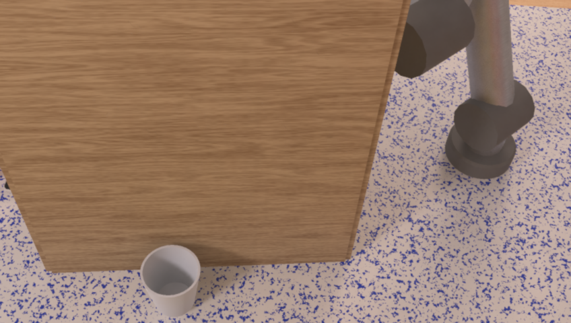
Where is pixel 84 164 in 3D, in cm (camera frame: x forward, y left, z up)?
(79.1, 22.8, -0.3)

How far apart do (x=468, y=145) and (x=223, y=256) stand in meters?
0.417

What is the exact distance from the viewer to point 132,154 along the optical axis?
0.783m

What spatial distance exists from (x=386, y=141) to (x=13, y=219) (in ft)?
1.947

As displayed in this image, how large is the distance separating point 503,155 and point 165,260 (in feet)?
1.805

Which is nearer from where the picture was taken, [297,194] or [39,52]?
[39,52]

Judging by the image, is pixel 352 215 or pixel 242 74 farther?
pixel 352 215

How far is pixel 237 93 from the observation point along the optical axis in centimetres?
71.9

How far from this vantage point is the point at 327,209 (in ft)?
2.948

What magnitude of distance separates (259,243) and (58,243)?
0.871ft

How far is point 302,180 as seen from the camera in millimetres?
844

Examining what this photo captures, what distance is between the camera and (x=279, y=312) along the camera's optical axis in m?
0.952

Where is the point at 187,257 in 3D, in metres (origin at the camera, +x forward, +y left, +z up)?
(0.924, 0.130, -0.127)

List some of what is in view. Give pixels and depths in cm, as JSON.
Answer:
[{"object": "cup", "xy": [171, 278], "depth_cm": 96.2}]

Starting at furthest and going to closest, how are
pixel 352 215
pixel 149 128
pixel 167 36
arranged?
pixel 352 215 → pixel 149 128 → pixel 167 36

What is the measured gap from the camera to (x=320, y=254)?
38.78 inches

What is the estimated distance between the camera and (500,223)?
1061mm

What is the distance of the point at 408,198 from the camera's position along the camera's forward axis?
108.3 centimetres
